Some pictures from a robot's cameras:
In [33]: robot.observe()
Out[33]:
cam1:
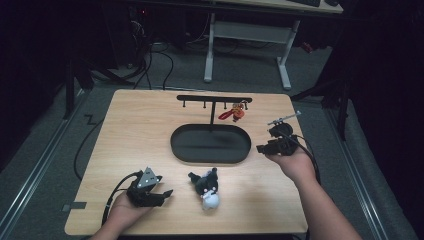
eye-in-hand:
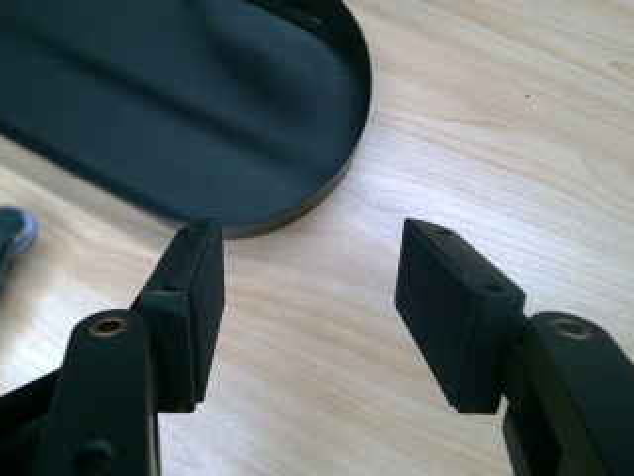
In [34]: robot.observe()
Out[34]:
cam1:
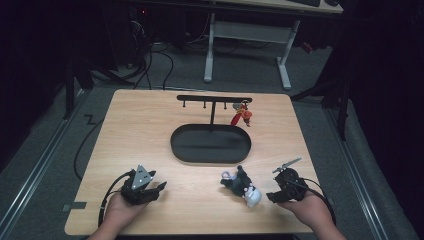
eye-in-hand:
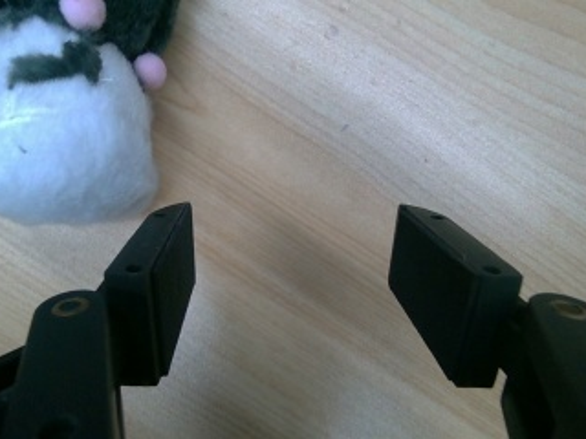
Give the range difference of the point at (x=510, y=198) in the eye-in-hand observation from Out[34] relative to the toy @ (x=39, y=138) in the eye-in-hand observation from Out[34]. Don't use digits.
six centimetres

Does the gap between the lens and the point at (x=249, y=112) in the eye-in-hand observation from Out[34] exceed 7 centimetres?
yes

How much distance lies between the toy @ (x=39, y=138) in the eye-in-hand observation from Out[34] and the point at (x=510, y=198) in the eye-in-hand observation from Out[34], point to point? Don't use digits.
fourteen centimetres

